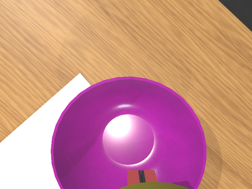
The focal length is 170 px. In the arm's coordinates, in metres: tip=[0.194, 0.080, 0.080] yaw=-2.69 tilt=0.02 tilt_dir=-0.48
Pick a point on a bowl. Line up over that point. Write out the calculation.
Bowl: at (127, 136)
Where the gripper would land: (136, 138)
Error right in the image ~ -0.011 m
Error up in the image ~ 0.002 m
Image right, in the arm's axes = (cos(yaw), sin(yaw)) = (cos(-2.69), sin(-2.69)) = (-0.900, -0.436)
Image up, in the arm's axes = (-sin(yaw), cos(yaw)) = (0.436, -0.900)
Move = error right * image right + error up * image up = -0.011 * (-0.900, -0.436) + 0.002 * (0.436, -0.900) = (0.011, 0.003) m
Target = tip + move = (0.194, 0.080) + (0.011, 0.003) = (0.205, 0.083) m
Length of the move = sqrt(0.011**2 + 0.003**2) = 0.011 m
Lined up before moving (within 0.02 m)? 0.011 < 0.02, so yes
